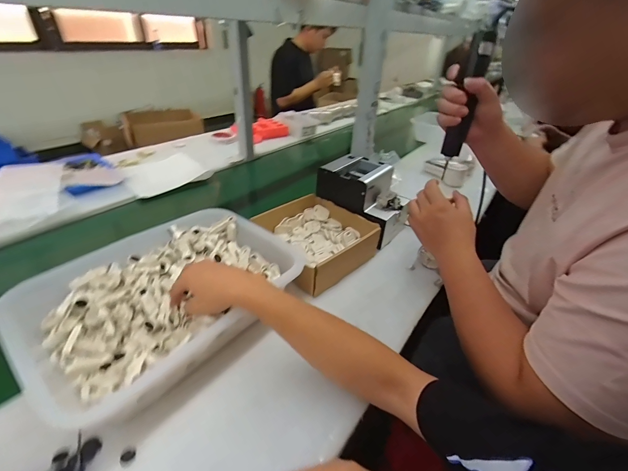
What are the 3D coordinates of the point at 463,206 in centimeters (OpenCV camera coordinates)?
(25.4, -4.9, 51.4)

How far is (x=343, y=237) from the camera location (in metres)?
0.632

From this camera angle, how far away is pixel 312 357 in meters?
0.367

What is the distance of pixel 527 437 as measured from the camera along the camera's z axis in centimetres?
33.7

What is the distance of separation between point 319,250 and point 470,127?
14.12 inches

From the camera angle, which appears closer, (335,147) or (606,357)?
(606,357)

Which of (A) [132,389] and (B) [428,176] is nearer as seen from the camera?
(A) [132,389]

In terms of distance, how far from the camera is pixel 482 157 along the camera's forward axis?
585 millimetres

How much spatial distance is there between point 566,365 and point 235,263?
46.0 centimetres

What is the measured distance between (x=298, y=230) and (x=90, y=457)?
48.4 cm

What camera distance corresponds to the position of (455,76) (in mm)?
501

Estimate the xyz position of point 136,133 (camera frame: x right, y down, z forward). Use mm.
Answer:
(-1375, -793, 2350)

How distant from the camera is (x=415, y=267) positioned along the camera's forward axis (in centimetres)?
61.0

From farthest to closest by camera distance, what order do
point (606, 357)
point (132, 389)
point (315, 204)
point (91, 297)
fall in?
point (315, 204) → point (91, 297) → point (132, 389) → point (606, 357)

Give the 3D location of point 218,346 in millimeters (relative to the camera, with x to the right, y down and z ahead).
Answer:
(-131, 152, 415)

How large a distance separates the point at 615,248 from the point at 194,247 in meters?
0.532

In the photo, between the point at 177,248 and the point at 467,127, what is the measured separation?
544mm

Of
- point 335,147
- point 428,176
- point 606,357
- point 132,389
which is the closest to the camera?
point 606,357

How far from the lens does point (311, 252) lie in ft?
2.029

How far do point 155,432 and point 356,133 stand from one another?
0.710 m

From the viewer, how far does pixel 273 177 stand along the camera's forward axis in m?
1.209

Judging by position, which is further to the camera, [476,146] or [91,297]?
[476,146]

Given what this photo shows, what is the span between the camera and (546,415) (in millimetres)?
319
